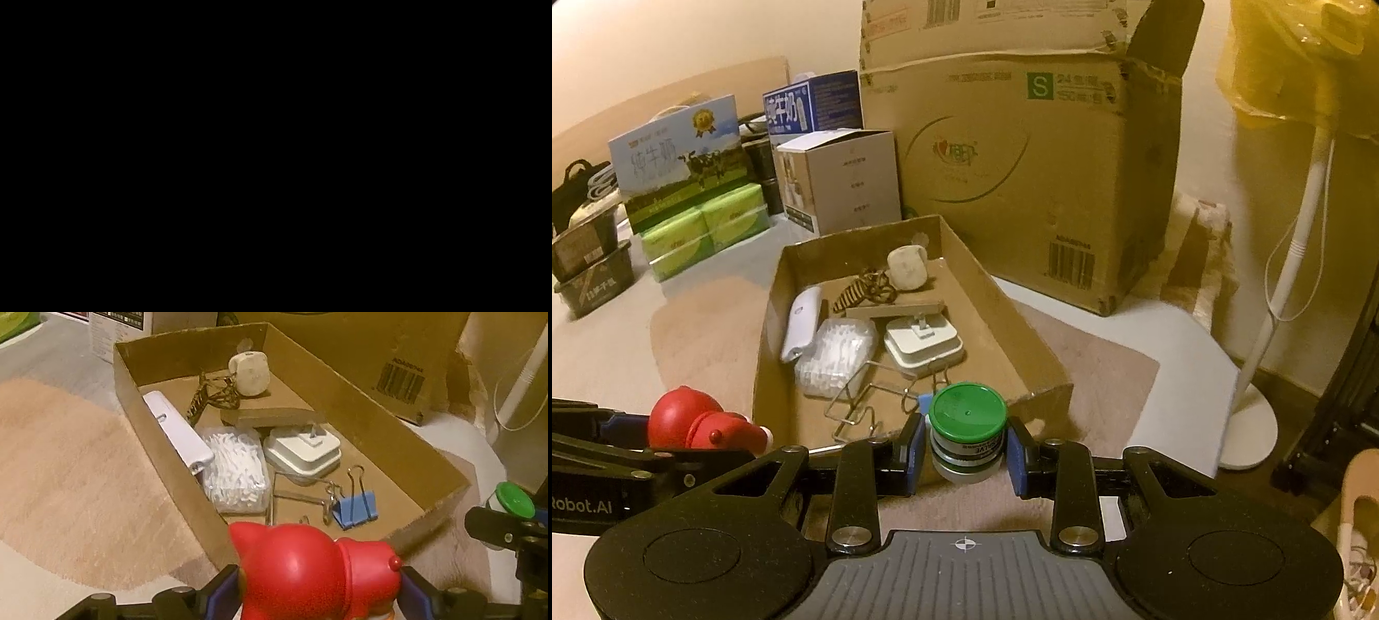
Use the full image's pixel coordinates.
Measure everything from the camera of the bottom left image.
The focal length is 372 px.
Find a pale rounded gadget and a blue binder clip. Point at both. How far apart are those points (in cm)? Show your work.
Pale rounded gadget: at (250, 374), depth: about 41.6 cm
Blue binder clip: at (356, 506), depth: about 33.1 cm
Difference across the image: about 18.6 cm
Depth difference = 41.6 - 33.1 = 8.5 cm
Distance = sqrt(difference across the image^2 + depth difference^2) = sqrt(18.6^2 + 8.5^2) = 20.5 cm
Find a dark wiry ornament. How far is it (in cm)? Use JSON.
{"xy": [211, 396], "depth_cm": 41.6}
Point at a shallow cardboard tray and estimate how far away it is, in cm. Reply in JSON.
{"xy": [281, 338], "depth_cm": 45.5}
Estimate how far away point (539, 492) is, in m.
0.933
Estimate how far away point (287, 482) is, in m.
0.352
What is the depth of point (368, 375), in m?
0.472
